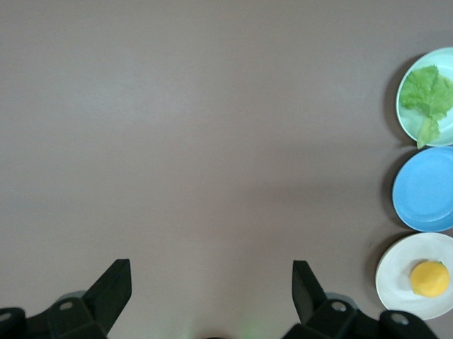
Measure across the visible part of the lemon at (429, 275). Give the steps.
Physical size ≈ 7.8 cm
Endpoints: (429, 261), (429, 296)
Size in the image = 296 − 261 = 35 px
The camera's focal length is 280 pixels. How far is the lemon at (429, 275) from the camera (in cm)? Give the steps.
Depth = focal length × physical size / size in the image = 280 × 7.8 / 35 = 62.4 cm
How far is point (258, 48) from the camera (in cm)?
56.3
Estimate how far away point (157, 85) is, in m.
0.57
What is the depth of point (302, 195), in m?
0.63
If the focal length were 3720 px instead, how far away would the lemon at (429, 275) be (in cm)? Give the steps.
Depth = focal length × physical size / size in the image = 3720 × 7.8 / 35 = 829.0 cm
